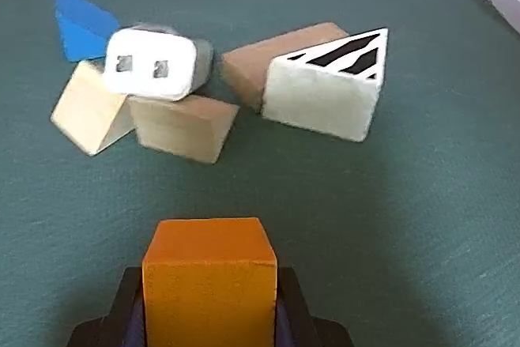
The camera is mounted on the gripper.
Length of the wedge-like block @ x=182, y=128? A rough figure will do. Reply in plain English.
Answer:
Roughly 4cm at its longest.
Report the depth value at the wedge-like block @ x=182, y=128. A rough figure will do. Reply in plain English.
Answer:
The wedge-like block @ x=182, y=128 sits about 17cm away.
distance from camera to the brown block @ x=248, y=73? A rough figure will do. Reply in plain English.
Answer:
Estimated at 19cm.
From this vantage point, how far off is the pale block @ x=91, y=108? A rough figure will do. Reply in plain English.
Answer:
It's roughly 18cm from the lens.
